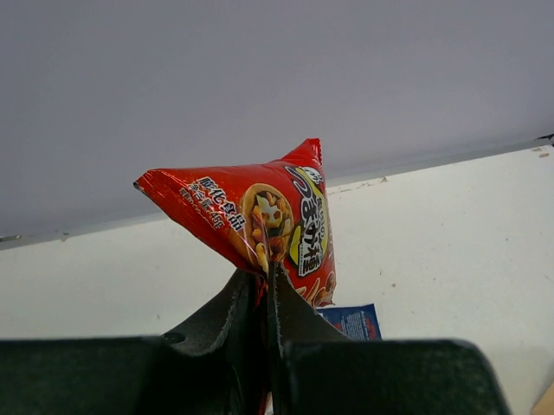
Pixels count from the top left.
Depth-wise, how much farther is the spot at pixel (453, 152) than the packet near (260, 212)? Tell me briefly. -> 591 millimetres.
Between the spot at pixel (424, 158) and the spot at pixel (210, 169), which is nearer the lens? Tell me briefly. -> It looks like the spot at pixel (210, 169) is nearer.
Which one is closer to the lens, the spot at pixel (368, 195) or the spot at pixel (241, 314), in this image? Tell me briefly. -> The spot at pixel (241, 314) sits closer.
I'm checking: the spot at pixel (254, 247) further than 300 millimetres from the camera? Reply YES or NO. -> NO
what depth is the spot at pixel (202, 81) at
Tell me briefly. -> It's 407 millimetres away.
